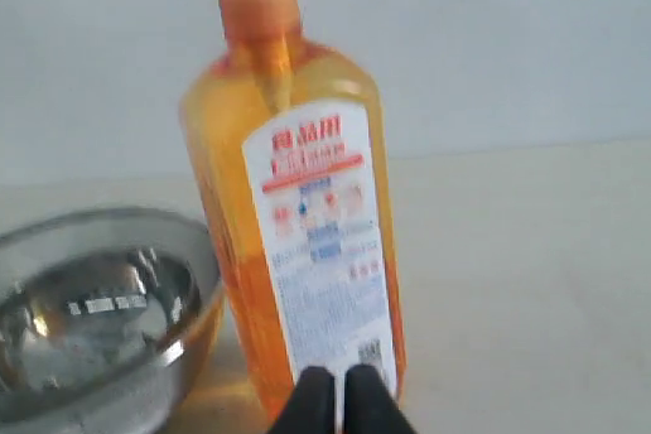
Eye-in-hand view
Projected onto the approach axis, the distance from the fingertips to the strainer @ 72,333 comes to 0.270 metres.
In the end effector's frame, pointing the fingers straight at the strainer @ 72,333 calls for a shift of 0.178 metres left and 0.129 metres down.
